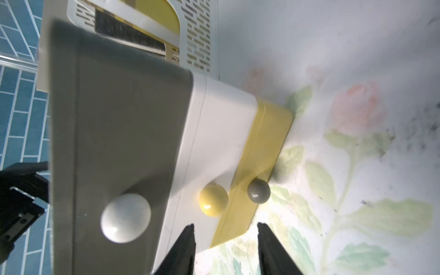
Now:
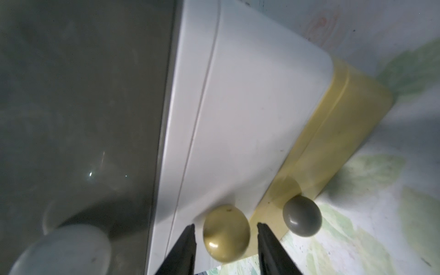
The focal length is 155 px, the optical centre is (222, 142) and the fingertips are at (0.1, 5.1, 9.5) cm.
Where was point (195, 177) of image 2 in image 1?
[195, 161]
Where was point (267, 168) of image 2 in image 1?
[233, 157]
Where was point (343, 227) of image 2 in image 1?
[284, 196]
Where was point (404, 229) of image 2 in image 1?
[309, 184]
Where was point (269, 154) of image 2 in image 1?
[234, 149]
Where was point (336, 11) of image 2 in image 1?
[262, 68]
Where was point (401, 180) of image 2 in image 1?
[304, 158]
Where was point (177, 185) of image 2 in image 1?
[185, 167]
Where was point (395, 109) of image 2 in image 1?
[295, 121]
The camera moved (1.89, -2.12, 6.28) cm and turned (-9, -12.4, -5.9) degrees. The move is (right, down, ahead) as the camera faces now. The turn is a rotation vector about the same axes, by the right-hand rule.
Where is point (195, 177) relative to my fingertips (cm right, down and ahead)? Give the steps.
In image 1: (195, 161)
Lens distortion: small
Without the rotation = (195, 161) rotated by (9, 12.4, 5.9) degrees = (228, 135)
Parallax in y = 135 − 177 = -42 px
Pixels from centre = 135 − 142 = -7 px
Depth = (focal length × move down − pixels from centre × move ahead) / parallax = (155 × (-2.12) − (-7) × 6.28) / (-42) = (-328.6 − (-43.96)) / (-42) = -284.64 / (-42) = 6.8 cm
Right of the camera = (x − centre x) × depth / focal length = (195 − 222) × 6.8 / 155 = -1.2 cm
Down from the camera = (y − centre y) × depth / focal length = (177 − 142) × 6.8 / 155 = 1.5 cm
Offset = (right, down, depth) − fingertips = (-1.2, 1.5, 6.8) − (0.1, 5.1, 9.5) = (-1.3, -3.6, -2.7) cm
Between the fingers? no
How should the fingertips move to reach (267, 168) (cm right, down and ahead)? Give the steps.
In image 1: (233, 157)
Lens distortion: small
Without the rotation = (233, 157) rotated by (9, 12.4, 5.9) degrees = (267, 136)
Parallax in y = 136 − 168 = -32 px
Pixels from centre = 136 − 142 = -6 px
Depth = (focal length × move down − pixels from centre × move ahead) / parallax = (155 × (-2.12) − (-6) × 6.28) / (-32) = (-328.6 − (-37.68)) / (-32) = -290.92 / (-32) = 9.1 cm
Right of the camera = (x − centre x) × depth / focal length = (267 − 222) × 9.1 / 155 = 2.6 cm
Down from the camera = (y − centre y) × depth / focal length = (168 − 142) × 9.1 / 155 = 1.5 cm
Offset = (right, down, depth) − fingertips = (2.6, 1.5, 9.1) − (0.1, 5.1, 9.5) = (2.5, -3.6, -0.4) cm
Between the fingers? no
